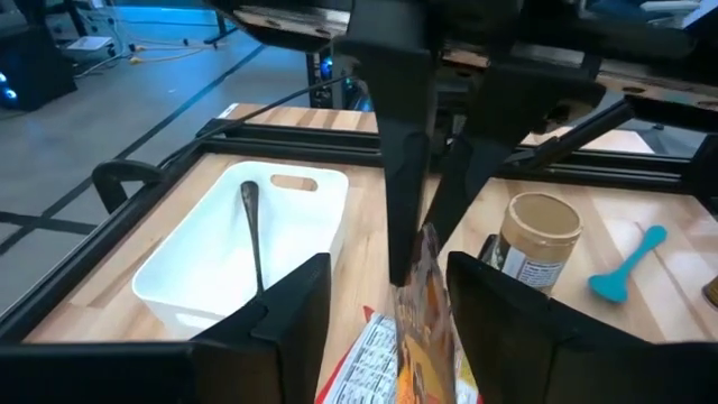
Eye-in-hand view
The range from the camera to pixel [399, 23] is 3.9 inches.
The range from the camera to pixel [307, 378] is 3.0 inches.
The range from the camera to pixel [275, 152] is 22.6 inches.
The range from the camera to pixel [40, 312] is 13.6 inches.
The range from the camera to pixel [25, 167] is 83.9 inches.
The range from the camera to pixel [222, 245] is 15.4 inches.
